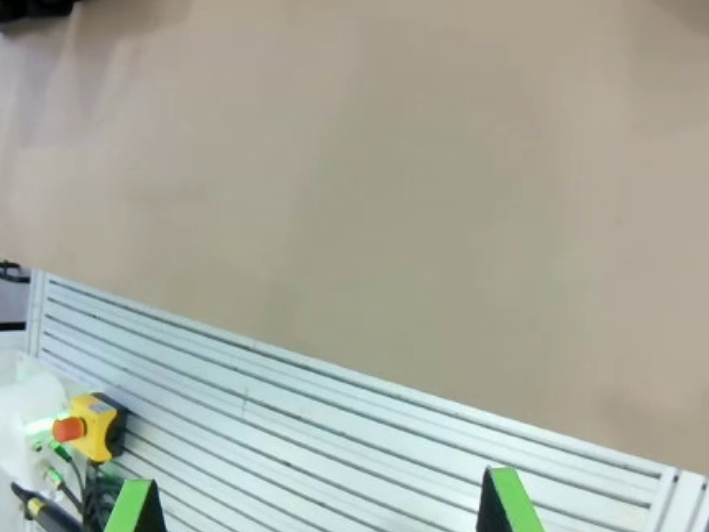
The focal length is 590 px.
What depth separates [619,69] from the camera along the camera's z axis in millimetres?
379

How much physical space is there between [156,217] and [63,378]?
47.2 cm

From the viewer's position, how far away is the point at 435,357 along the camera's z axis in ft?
1.453

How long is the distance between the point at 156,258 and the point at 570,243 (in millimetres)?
403

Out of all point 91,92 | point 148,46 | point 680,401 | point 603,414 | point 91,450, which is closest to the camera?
point 680,401

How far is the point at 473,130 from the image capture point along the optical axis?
17.06 inches

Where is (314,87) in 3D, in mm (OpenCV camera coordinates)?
(-33, -155, 502)

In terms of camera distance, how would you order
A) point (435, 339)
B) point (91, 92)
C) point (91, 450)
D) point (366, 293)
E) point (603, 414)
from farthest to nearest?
1. point (91, 450)
2. point (91, 92)
3. point (366, 293)
4. point (435, 339)
5. point (603, 414)

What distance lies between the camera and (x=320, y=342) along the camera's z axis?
49.5 centimetres

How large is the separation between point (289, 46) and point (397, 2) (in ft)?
0.361

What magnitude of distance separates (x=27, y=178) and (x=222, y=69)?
0.371 m

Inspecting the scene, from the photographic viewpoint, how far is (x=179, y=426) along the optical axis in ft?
2.493

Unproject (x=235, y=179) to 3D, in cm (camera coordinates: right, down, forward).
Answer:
(-10.9, -8.1, 54.2)

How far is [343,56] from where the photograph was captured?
48.9 centimetres

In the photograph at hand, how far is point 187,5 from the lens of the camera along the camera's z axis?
585 millimetres

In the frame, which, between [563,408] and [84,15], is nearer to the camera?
[563,408]

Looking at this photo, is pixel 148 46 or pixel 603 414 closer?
pixel 603 414

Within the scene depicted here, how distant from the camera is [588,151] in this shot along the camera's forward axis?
15.42 inches

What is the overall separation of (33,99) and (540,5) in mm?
674

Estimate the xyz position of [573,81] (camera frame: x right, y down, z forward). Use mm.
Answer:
(158, -134, 396)

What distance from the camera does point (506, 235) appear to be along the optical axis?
42.0cm

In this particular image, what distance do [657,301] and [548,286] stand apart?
0.078 m

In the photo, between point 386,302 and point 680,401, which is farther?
point 386,302
